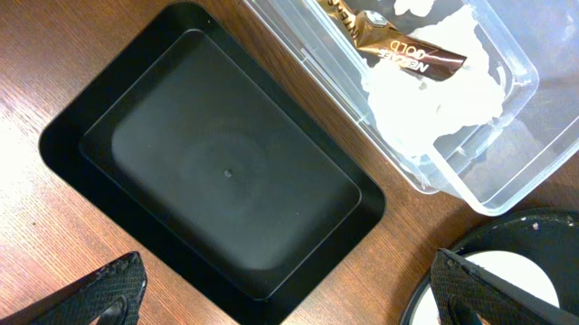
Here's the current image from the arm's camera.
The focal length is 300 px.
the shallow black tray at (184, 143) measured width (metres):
0.193
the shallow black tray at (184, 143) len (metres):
0.276
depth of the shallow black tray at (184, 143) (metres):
0.291
